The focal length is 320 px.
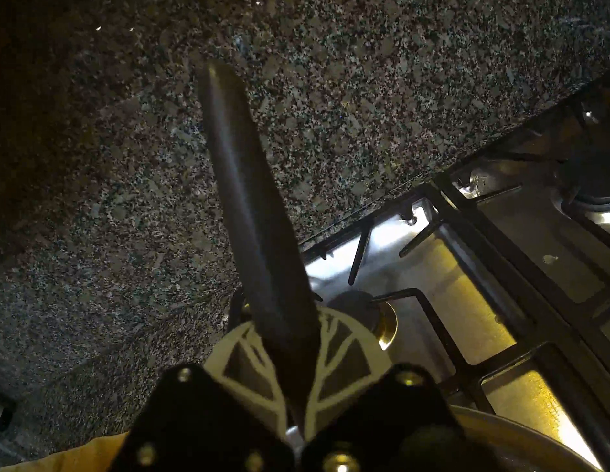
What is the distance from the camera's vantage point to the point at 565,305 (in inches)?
8.22

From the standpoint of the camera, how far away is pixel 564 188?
286 mm

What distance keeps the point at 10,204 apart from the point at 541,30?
0.796 m

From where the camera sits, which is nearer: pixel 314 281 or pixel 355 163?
pixel 314 281

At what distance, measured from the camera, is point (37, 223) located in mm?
412

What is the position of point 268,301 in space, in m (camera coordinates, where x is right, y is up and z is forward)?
(-0.011, -0.021, 0.098)

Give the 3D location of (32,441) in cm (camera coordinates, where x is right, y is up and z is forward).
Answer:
(-54.1, -41.7, 49.2)

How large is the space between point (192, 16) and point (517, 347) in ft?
1.432

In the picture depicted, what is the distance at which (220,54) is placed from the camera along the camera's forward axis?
338mm

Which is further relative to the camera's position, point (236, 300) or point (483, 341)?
point (236, 300)

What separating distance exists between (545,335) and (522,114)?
1.214ft

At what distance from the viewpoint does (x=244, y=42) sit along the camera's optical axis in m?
0.335

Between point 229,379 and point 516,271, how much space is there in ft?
0.862

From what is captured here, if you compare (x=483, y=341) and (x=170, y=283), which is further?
(x=170, y=283)

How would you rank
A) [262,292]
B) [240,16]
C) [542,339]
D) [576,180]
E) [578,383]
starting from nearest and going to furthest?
[262,292] < [578,383] < [542,339] < [576,180] < [240,16]

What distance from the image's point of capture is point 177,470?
0.172ft

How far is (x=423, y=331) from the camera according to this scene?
26.8 cm

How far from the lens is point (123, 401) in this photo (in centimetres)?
44.9

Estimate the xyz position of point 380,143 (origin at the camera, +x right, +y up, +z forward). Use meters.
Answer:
(0.105, 0.127, 0.427)

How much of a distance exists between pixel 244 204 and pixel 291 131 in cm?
32.5

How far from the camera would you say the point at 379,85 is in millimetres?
384

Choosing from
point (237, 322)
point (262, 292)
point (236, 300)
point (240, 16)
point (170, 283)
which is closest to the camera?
point (262, 292)

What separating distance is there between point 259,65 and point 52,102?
0.259 meters
